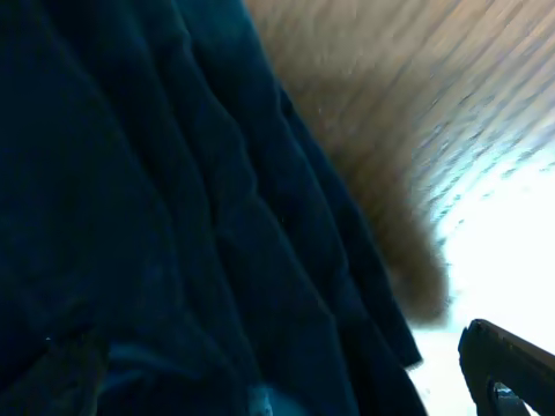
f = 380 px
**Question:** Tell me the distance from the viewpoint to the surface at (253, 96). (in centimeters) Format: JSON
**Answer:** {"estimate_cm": 8.4}

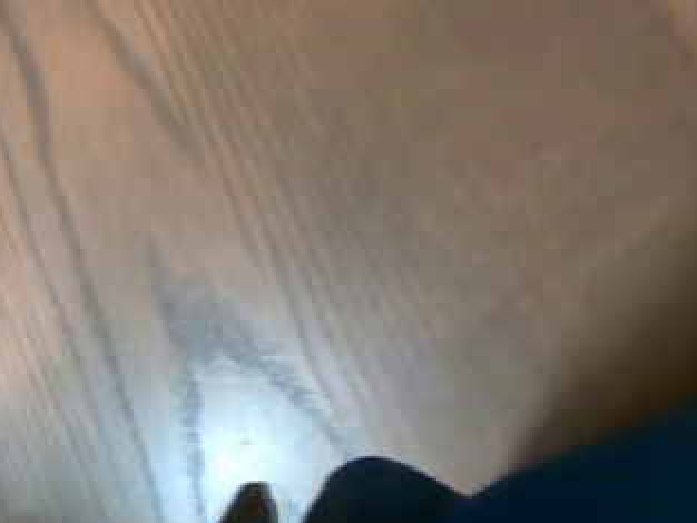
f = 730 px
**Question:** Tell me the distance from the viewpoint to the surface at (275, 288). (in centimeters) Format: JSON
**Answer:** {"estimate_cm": 28.9}

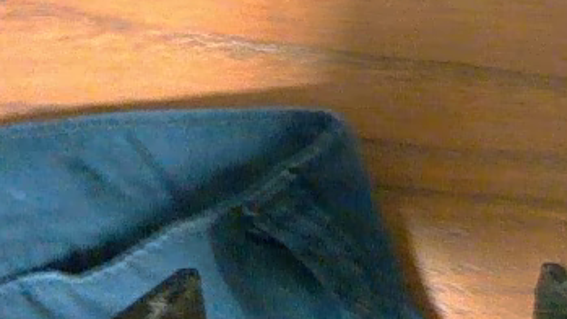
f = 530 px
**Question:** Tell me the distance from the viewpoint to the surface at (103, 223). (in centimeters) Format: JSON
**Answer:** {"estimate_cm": 14.2}

